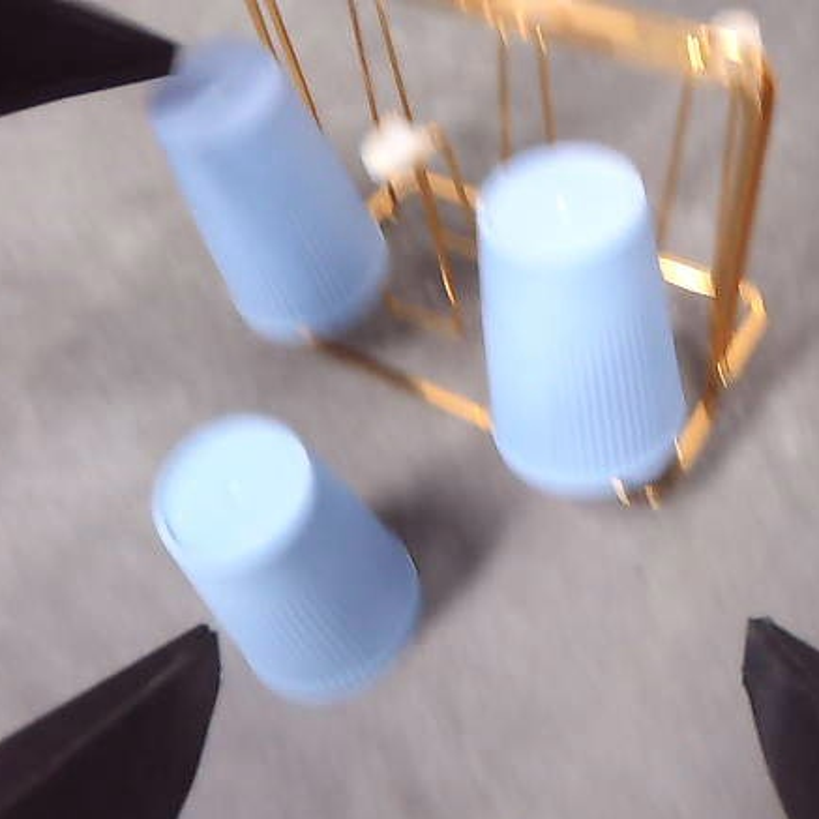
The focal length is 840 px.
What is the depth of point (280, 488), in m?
0.287
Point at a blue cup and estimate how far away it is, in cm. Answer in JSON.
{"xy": [293, 238], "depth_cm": 35.8}
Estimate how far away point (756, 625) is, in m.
0.123
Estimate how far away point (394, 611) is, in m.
0.351
